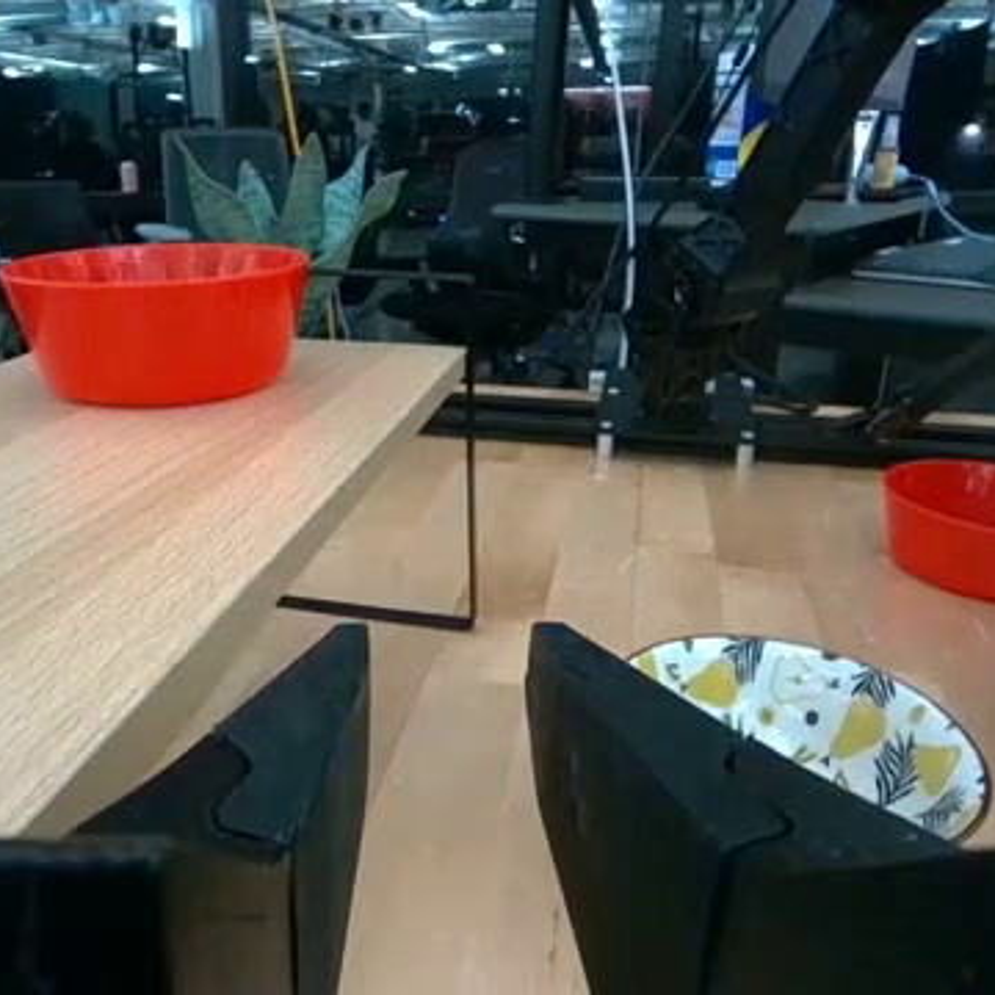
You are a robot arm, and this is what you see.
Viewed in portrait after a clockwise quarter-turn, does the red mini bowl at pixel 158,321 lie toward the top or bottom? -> Top.
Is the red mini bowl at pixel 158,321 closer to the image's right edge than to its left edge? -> No.
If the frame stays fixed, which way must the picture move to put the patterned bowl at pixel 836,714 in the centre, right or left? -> Left.
